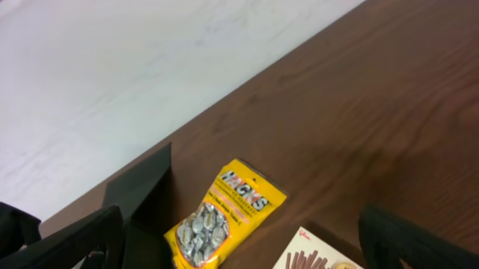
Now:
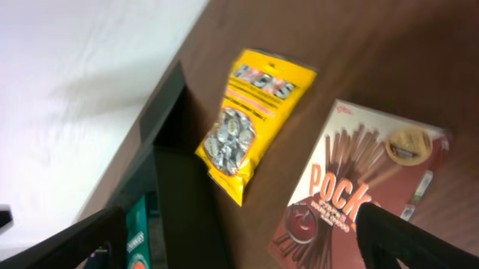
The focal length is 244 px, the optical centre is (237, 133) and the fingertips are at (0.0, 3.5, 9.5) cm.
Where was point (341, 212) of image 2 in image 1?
out of view
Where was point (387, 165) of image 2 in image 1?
out of view
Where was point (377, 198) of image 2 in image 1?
out of view
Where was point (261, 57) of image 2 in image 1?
[246, 170]
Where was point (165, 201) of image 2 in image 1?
out of view
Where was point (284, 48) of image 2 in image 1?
[266, 167]
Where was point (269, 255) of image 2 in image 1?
out of view
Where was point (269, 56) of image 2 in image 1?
[252, 171]
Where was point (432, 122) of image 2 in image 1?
[360, 263]
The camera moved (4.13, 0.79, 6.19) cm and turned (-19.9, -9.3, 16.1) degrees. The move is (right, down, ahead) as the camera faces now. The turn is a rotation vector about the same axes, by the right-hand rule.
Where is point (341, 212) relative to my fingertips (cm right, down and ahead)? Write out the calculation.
Same point in image 1: out of view, so can't triangulate
Depth by eye ≈ 17.8 cm
Right of the camera ≈ 7.7 cm
Down from the camera ≈ 5.9 cm
From the fingertips = (right, down, depth) - fingertips = (7.7, 5.9, 17.8) - (0.0, 3.5, 9.5) = (7.7, 2.4, 8.3) cm
Would the fingertips close on that exact spot? no
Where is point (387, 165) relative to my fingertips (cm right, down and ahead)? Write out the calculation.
Same point in image 1: out of view, so can't triangulate
Depth by eye ≈ 16.2 cm
Right of the camera ≈ 10.1 cm
Down from the camera ≈ 2.2 cm
From the fingertips = (right, down, depth) - fingertips = (10.1, 2.2, 16.2) - (0.0, 3.5, 9.5) = (10.1, -1.3, 6.7) cm
Would the fingertips close on that exact spot? no
